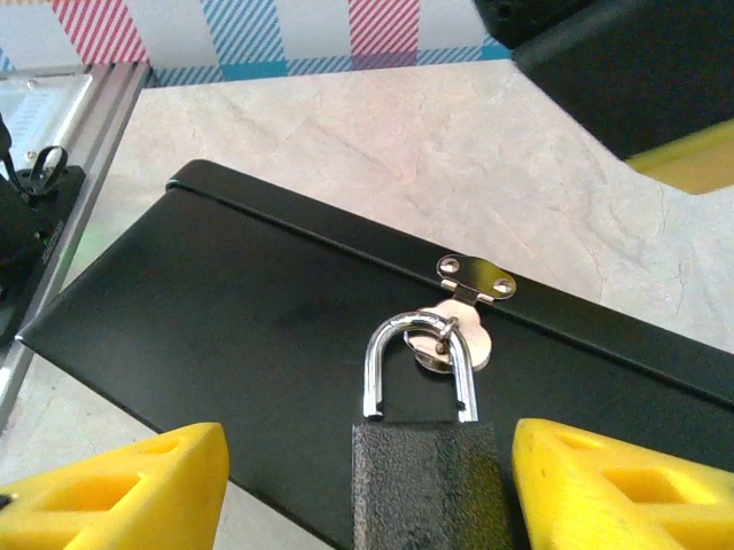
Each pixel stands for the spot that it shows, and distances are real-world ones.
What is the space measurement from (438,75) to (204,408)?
51.2 cm

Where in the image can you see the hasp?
(476, 276)

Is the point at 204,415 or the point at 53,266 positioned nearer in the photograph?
the point at 204,415

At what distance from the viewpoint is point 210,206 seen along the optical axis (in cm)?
15.9

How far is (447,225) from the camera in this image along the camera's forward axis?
1.263 ft

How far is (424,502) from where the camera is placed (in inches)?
3.39

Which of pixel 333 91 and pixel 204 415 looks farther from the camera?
pixel 333 91

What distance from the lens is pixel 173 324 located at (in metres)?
0.132

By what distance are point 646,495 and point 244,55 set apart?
2.092 ft

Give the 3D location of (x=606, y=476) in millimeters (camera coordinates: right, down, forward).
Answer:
(37, 30, 68)

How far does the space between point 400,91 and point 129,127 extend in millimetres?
306

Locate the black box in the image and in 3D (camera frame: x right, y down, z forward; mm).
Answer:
(231, 298), at (-39, 7, 136)

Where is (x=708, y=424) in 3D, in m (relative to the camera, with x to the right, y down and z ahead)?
(0.081, 0.035, 0.104)

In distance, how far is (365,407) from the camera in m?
0.108

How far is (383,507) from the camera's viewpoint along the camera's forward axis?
86 mm

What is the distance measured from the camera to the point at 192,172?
0.167 metres

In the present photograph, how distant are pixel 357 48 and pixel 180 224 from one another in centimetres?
51.5

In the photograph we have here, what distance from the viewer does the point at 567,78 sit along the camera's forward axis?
99 mm

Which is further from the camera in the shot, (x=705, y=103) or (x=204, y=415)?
(x=204, y=415)
